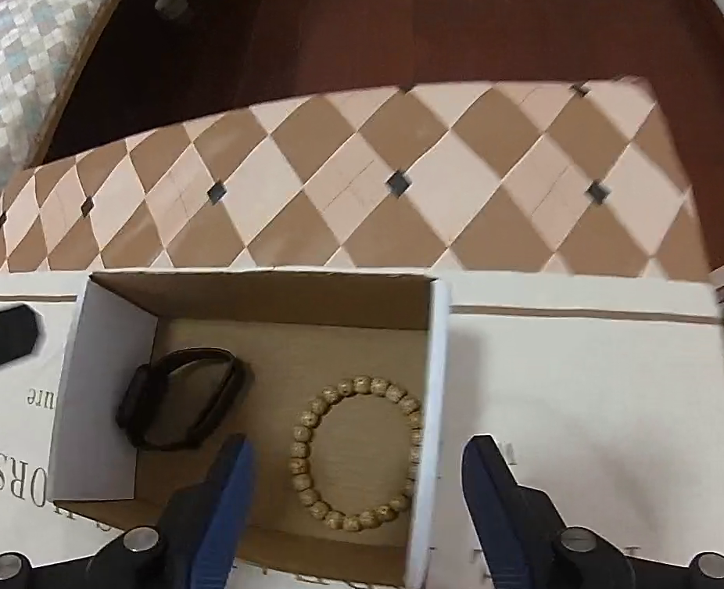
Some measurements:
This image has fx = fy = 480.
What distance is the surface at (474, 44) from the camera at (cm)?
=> 88.7 cm.
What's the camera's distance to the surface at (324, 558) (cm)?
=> The depth is 18.4 cm.
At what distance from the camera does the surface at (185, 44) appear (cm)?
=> Its depth is about 105.0 cm.
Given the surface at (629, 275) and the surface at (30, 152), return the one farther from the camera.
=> The surface at (30, 152) is deeper.
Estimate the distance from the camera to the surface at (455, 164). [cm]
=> Depth: 28.2 cm.
